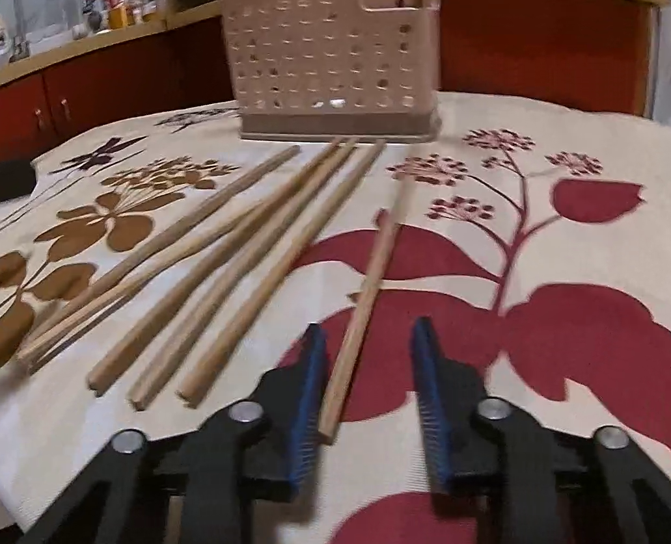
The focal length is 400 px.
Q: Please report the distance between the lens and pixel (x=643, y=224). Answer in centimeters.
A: 16.8
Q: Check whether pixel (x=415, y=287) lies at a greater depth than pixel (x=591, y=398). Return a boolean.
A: True
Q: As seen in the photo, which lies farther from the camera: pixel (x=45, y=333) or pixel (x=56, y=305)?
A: pixel (x=56, y=305)
